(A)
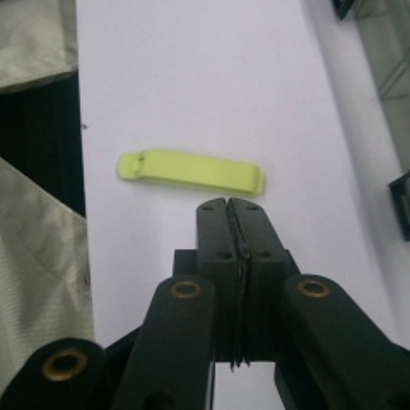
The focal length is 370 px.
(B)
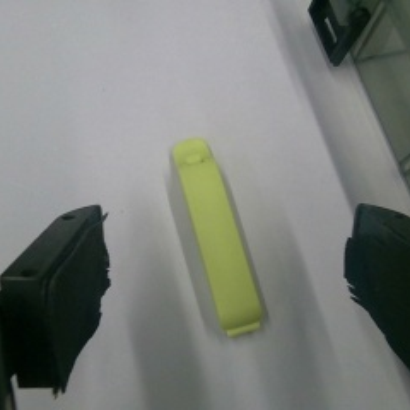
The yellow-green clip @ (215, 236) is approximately 1.3cm in width.
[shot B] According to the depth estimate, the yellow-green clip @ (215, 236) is 11.8cm from the camera.
